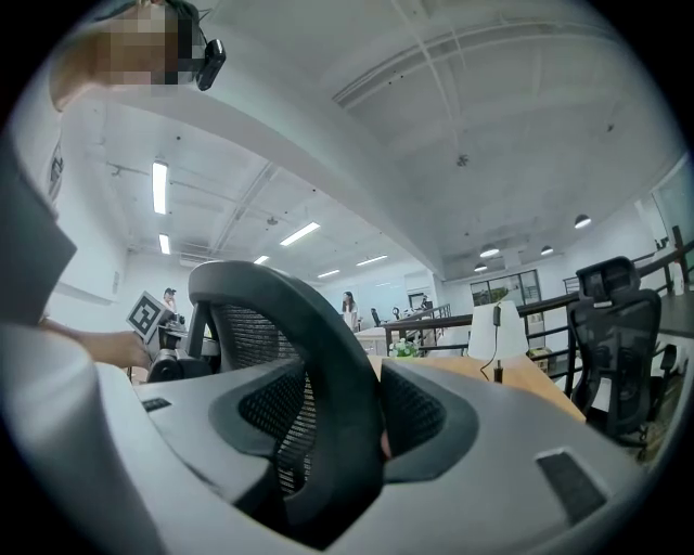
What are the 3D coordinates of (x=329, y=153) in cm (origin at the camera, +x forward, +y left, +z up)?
(114.0, 14.5, 100.3)

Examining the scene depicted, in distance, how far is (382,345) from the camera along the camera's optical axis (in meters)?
3.19

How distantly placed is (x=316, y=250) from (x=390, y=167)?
410.7 centimetres

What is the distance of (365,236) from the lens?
5.27m

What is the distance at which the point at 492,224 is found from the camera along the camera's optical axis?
13.275ft

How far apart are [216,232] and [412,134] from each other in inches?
187.83

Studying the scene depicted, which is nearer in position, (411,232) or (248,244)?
(411,232)

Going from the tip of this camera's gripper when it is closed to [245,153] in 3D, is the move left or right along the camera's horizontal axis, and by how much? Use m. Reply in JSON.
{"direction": "left", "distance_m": 1.429}

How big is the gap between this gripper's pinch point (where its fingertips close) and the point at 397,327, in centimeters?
149.8

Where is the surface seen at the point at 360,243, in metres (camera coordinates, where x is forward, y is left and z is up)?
(5.703, -0.481, 1.183)

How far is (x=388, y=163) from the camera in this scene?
7.784 ft

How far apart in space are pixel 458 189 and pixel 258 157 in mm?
3895

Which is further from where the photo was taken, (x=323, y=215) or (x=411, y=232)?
(x=323, y=215)

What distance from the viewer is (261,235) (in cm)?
443.8

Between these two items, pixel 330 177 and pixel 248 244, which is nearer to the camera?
pixel 330 177

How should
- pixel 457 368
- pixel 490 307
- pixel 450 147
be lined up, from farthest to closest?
pixel 450 147
pixel 457 368
pixel 490 307

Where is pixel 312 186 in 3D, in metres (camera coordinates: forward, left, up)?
(2.920, 0.665, 1.752)

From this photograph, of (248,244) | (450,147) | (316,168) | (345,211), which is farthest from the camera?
(248,244)

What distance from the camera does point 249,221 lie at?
3669 millimetres

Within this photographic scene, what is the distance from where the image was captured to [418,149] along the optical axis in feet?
6.91

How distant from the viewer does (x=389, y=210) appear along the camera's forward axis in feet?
6.48

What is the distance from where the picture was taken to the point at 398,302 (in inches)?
223.70

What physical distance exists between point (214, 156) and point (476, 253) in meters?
8.05

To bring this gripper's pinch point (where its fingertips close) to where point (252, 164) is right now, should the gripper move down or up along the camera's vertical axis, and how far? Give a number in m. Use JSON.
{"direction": "up", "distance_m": 1.753}

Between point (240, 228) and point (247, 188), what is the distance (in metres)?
1.86

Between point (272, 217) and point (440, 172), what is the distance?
3.25 m

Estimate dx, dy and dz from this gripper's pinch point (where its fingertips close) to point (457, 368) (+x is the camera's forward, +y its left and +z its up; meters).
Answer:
(0.718, -0.690, -0.515)
